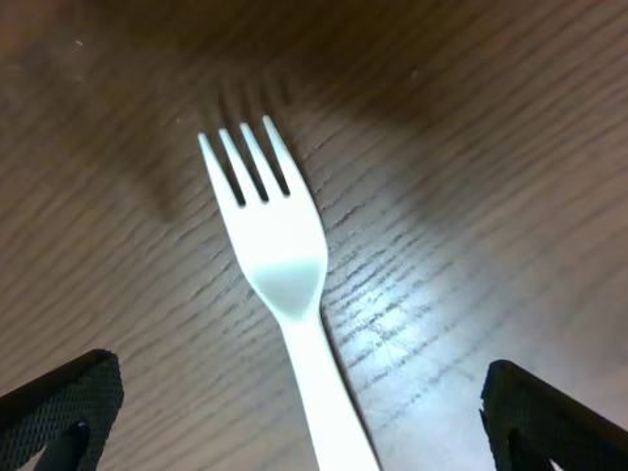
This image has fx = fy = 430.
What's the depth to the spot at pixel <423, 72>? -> Somewhere near 4.1 in.
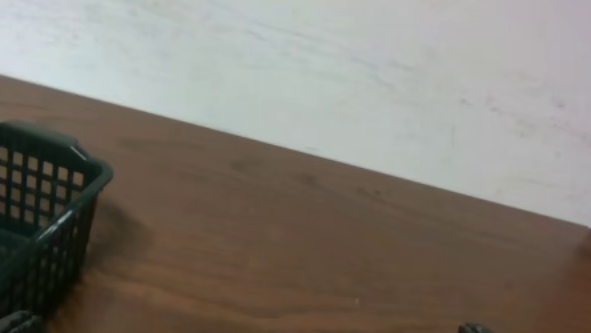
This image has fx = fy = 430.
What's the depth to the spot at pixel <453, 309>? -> Somewhere near 16.4 in.
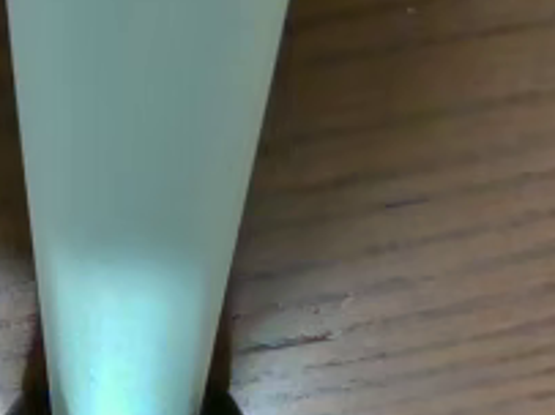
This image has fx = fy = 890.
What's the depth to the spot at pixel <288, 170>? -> Somewhere near 3.1 in.
